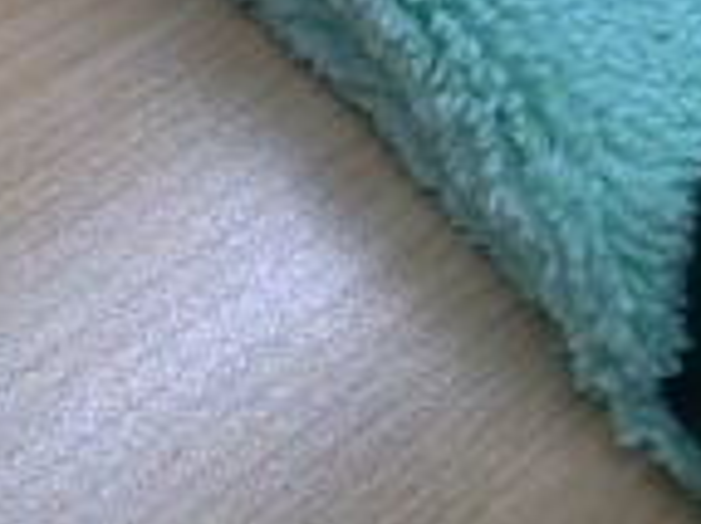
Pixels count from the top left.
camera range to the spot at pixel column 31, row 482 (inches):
3.9
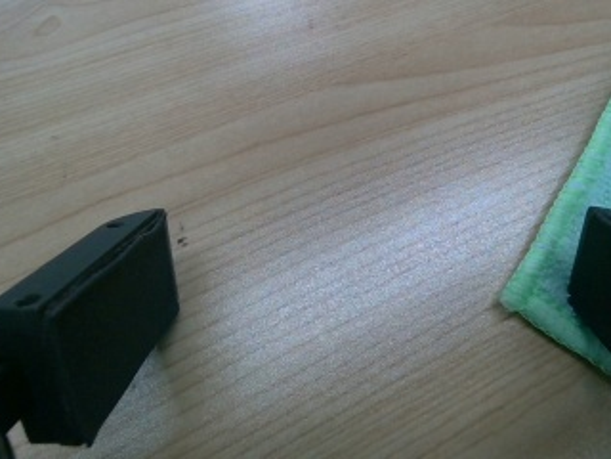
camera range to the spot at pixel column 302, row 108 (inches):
4.7
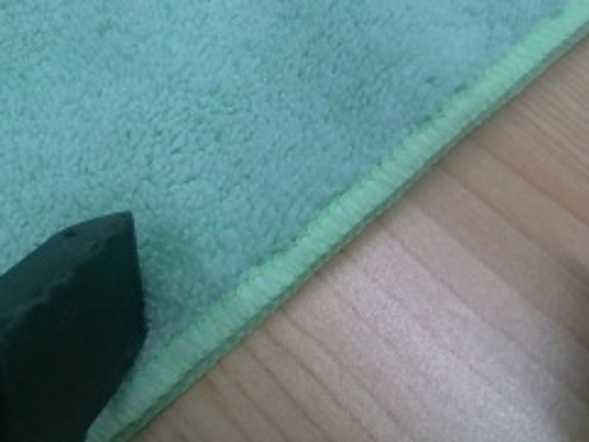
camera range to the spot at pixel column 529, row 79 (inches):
4.6
